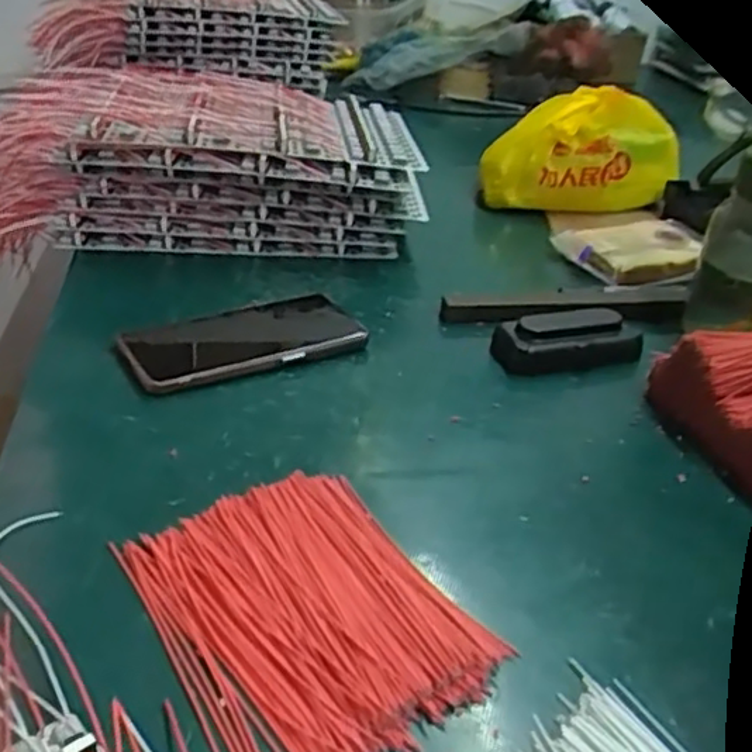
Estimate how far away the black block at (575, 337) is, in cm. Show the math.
Endpoints: (489, 350), (642, 333)
Real size ≈ 11.2 cm
Apparent size = √((642 - 489)² + (350 - 333)²) = 154 px
Focal length ≈ 800 px
Distance = focal length · real size / apparent size = 800 · 11.2 / 154 = 58.2 cm
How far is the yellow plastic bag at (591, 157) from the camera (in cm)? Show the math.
Endpoints: (478, 162), (679, 161)
Real size ≈ 20.3 cm
Apparent size = √((679 - 478)² + (162 - 161)²) = 201 px
Distance = focal length · real size / apparent size = 800 · 20.3 / 201 = 80.8 cm
